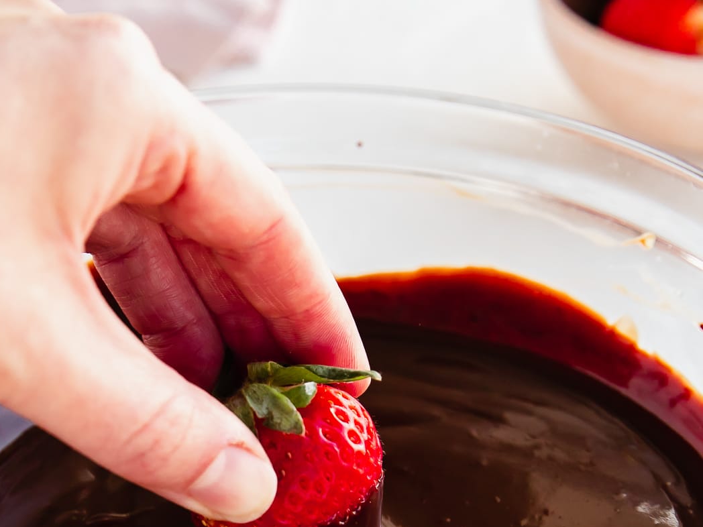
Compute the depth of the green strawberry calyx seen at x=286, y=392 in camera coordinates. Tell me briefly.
The camera sees the green strawberry calyx seen at x=286, y=392 at a depth of 31.8 centimeters.
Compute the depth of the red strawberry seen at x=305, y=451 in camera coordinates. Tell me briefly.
The camera sees the red strawberry seen at x=305, y=451 at a depth of 31.7 centimeters.
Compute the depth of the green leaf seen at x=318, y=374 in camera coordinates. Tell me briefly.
The camera sees the green leaf seen at x=318, y=374 at a depth of 32.4 centimeters.
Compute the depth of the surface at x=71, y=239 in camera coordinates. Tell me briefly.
The camera sees the surface at x=71, y=239 at a depth of 27.5 centimeters.
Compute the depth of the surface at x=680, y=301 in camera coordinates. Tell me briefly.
The camera sees the surface at x=680, y=301 at a depth of 40.2 centimeters.
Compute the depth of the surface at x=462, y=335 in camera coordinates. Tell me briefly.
The camera sees the surface at x=462, y=335 at a depth of 40.7 centimeters.
